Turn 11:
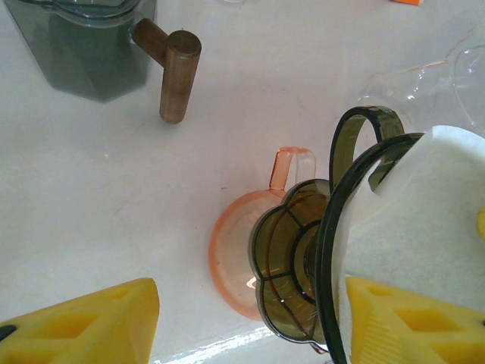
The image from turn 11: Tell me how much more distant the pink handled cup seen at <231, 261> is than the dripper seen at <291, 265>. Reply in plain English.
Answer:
0.078 metres behind.
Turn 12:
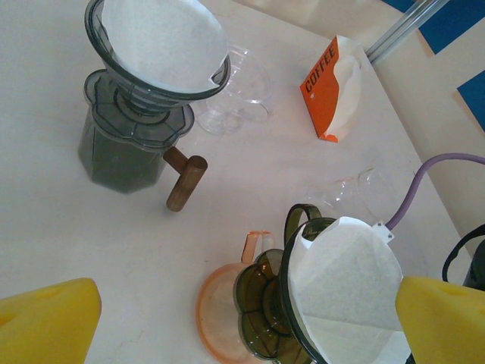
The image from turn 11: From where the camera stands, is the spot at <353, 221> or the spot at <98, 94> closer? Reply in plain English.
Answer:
The spot at <353, 221>, I think.
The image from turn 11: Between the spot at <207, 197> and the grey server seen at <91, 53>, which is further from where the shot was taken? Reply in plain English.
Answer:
That's the spot at <207, 197>.
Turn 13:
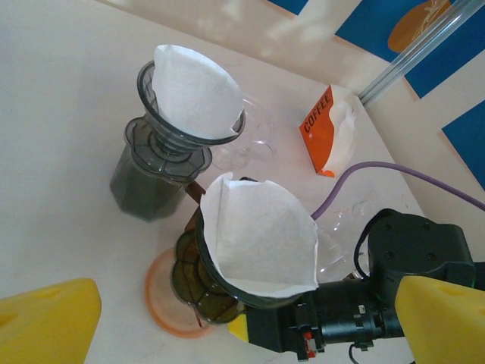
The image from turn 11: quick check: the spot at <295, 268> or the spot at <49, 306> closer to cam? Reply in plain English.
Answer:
That would be the spot at <295, 268>.
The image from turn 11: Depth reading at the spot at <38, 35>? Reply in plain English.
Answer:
It's about 0.168 metres away.
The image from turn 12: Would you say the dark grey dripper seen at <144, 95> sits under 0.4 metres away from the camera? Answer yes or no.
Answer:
Yes
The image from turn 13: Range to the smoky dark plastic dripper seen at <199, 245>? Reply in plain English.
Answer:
It's 0.199 metres away.
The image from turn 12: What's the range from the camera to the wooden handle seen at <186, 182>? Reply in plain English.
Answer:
Close to 0.288 metres.
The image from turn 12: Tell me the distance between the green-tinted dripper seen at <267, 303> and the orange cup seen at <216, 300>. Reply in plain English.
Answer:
It comes to 0.091 metres.
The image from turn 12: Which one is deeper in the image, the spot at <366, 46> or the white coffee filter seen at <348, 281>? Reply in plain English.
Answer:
The farther one is the spot at <366, 46>.
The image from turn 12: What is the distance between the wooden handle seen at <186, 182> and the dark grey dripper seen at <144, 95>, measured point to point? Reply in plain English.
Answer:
They're about 0.103 metres apart.
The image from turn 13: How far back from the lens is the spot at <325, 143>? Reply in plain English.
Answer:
The depth is 0.591 metres.
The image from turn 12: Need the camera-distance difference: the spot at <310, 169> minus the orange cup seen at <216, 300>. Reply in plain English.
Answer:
Something like 0.181 metres.
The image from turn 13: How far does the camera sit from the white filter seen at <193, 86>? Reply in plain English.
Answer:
Maybe 0.278 metres.
